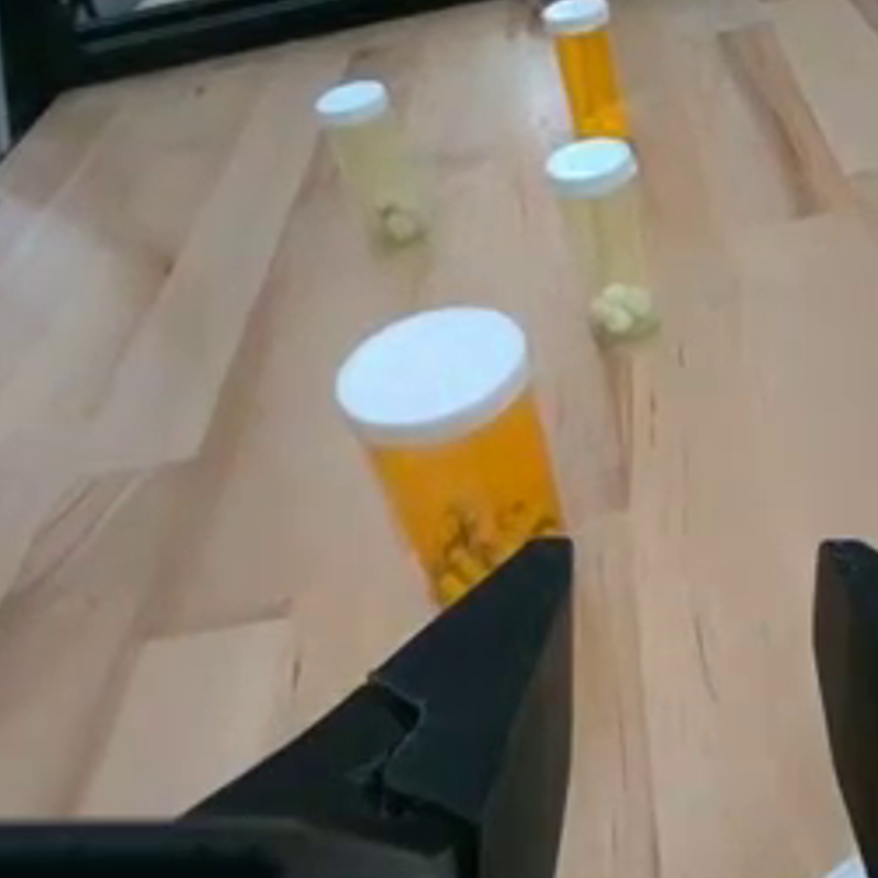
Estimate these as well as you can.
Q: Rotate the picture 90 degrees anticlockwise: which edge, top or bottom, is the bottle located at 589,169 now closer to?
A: top
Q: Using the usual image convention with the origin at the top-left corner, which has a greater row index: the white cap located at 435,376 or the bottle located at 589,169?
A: the white cap
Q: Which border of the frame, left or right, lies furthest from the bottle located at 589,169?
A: left
